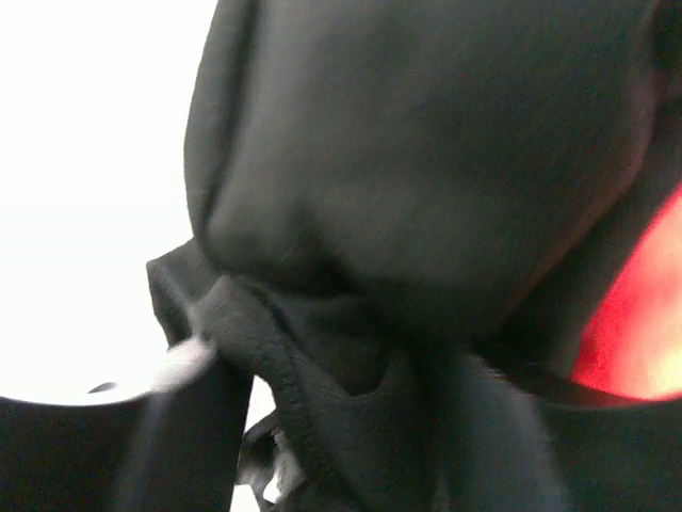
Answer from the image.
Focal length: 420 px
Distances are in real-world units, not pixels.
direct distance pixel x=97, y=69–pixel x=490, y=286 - 302 mm
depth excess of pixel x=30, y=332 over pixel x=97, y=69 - 95 mm
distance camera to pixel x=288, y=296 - 107 mm
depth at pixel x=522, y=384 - 74 mm
